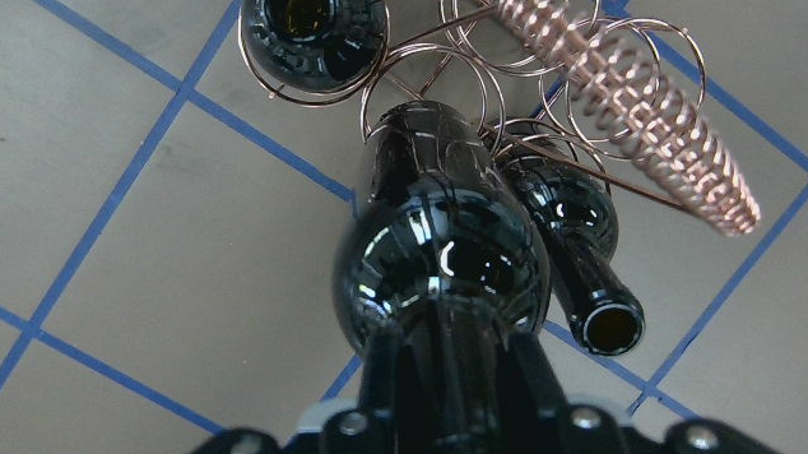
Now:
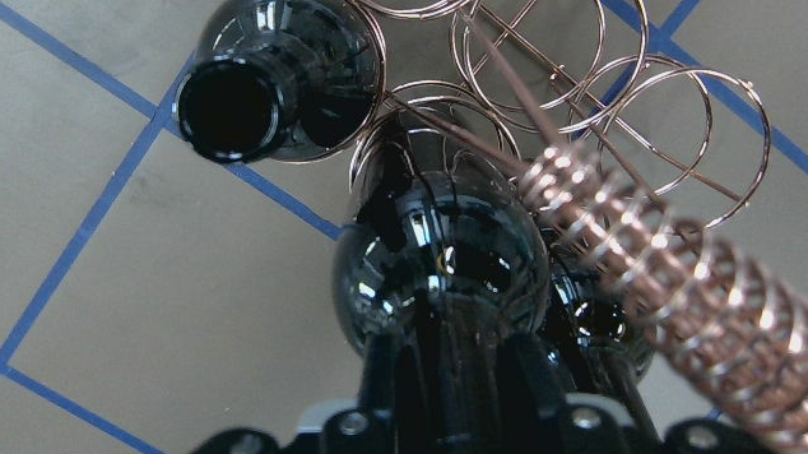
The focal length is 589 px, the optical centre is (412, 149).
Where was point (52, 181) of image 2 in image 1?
[86, 152]
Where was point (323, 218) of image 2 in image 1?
[331, 178]
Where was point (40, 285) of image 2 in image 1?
[72, 250]
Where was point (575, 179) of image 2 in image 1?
moved
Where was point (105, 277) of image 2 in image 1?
[133, 240]
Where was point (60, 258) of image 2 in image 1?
[92, 223]
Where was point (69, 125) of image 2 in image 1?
[102, 100]
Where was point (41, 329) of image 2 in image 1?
[72, 293]
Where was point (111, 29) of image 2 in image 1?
[141, 13]
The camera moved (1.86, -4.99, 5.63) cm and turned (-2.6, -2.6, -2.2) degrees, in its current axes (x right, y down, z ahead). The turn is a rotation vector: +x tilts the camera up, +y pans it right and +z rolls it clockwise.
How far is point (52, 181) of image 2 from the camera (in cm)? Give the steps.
In image 1: (86, 152)
Lens distortion: small
With the camera's turn undone = (86, 152) rotated by (2.6, 2.6, 2.2) degrees = (120, 114)
Parallax in x = 120 - 52 = 68 px
Pixels from centre = 120 - 412 = -292 px
Depth = (focal length × move right - pixels from centre × move ahead) / parallax = (589 × 1.86 - (-292) × 5.63) / 68 = (1095.54 - (-1643.96)) / 68 = 2739.5 / 68 = 40.3 cm
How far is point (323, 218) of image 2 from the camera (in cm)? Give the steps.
In image 1: (331, 178)
Lens distortion: small
With the camera's turn undone = (331, 178) rotated by (2.6, 2.6, 2.2) degrees = (358, 149)
Parallax in y = 149 - 218 = -69 px
Pixels from centre = 149 - 149 = 0 px
Depth = (focal length × move down - pixels from centre × move ahead) / parallax = (589 × (-4.99) - 0 × 5.63) / (-69) = (-2939.11 - 0) / (-69) = -2939.11 / (-69) = 42.6 cm
